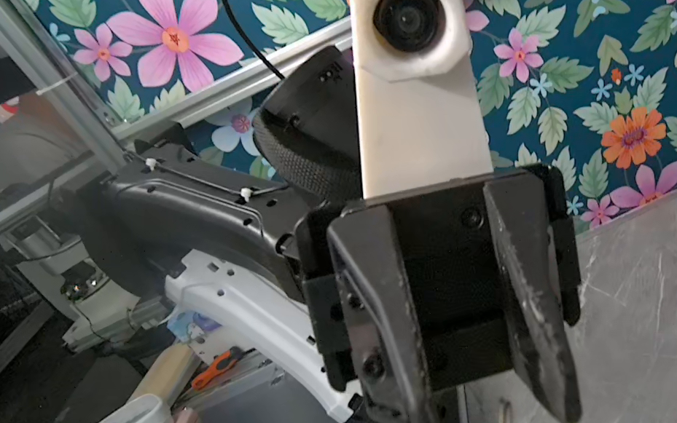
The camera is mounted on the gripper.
the point at (204, 194) camera range - 38.7 centimeters
the point at (651, 408) or the point at (554, 109) in front - the point at (651, 408)
closer to viewer the point at (473, 263) vs the point at (643, 244) - the point at (473, 263)
farther from viewpoint the point at (233, 229) vs the point at (401, 70) - the point at (233, 229)
3D distance between the point at (204, 194) and the point at (643, 244) - 53.3 centimeters
direct distance the point at (554, 109)–the point at (473, 263) - 57.9 centimeters
